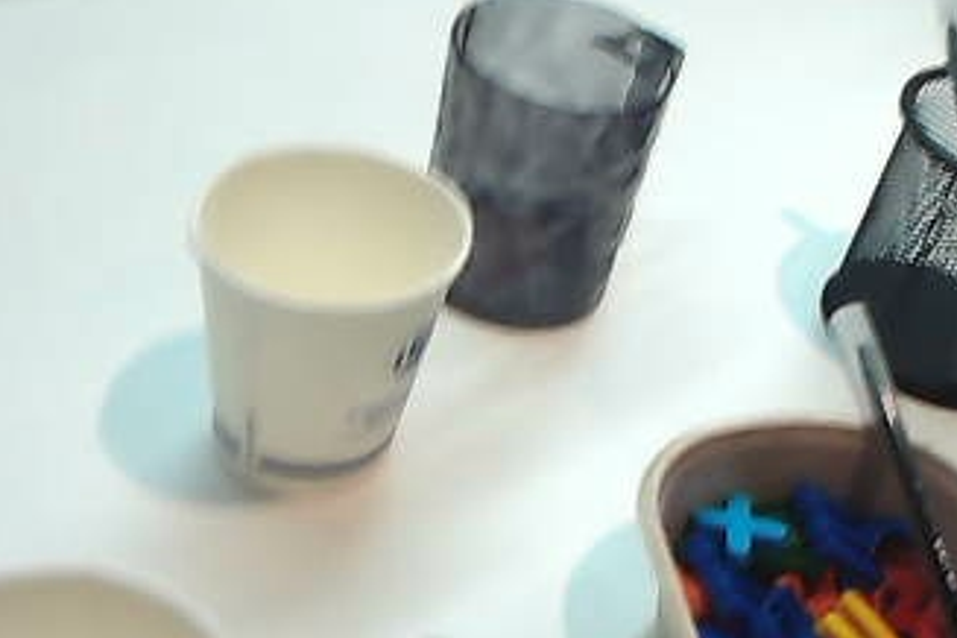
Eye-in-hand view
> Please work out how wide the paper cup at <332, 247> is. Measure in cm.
6.4 cm.
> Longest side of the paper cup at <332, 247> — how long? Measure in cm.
8.9 cm.
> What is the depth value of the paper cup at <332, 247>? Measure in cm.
39.5 cm.
